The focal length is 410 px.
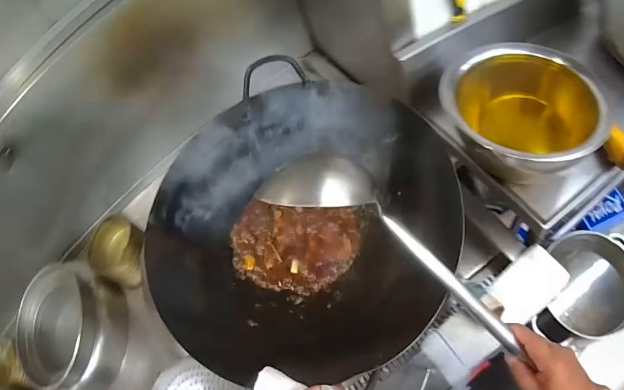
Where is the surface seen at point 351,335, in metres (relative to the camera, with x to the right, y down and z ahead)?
(0.047, 0.178, 0.500)

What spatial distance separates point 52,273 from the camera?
0.935 metres

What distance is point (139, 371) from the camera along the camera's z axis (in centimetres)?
90.1

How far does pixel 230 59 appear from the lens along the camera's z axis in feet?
2.620

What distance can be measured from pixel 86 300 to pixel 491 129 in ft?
3.195

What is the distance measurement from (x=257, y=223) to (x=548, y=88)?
1.823ft

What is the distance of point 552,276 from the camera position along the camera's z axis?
610 mm

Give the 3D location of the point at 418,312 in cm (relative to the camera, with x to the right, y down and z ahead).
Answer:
(13.0, 14.6, 48.0)

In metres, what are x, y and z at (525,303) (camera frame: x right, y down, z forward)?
(0.352, 0.177, 0.598)

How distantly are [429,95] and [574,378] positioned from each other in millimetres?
639

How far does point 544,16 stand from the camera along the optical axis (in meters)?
0.952

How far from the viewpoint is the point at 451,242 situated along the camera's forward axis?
474mm

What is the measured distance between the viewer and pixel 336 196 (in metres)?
0.418

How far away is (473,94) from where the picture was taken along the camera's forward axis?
666mm

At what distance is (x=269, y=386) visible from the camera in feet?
1.359

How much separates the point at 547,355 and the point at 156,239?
54.3cm

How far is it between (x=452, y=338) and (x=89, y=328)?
0.827 m
